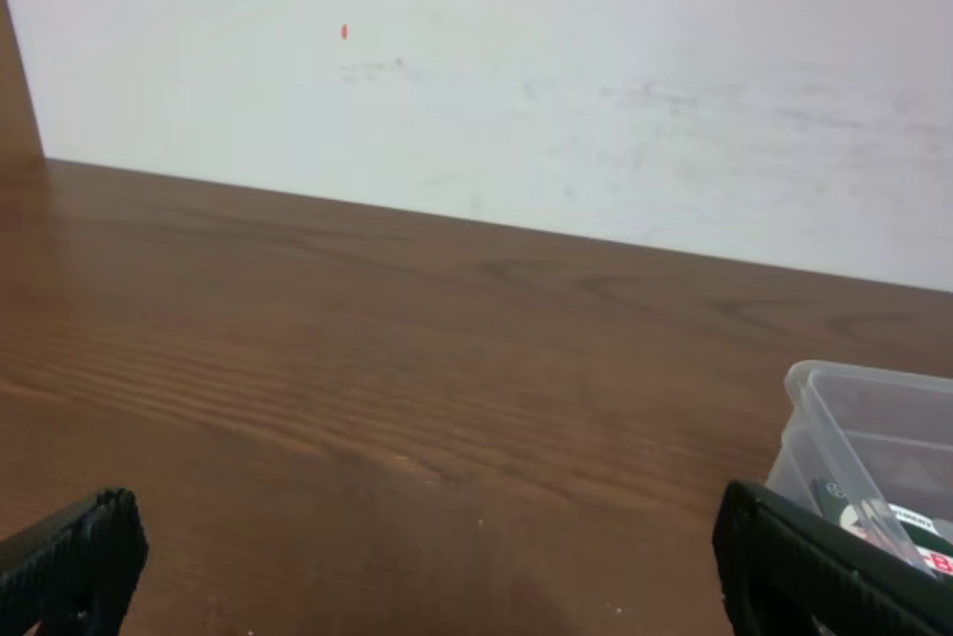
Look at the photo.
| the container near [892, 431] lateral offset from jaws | Right by 22.8 centimetres |
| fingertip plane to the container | 15.9 centimetres |
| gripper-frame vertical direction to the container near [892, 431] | Down |
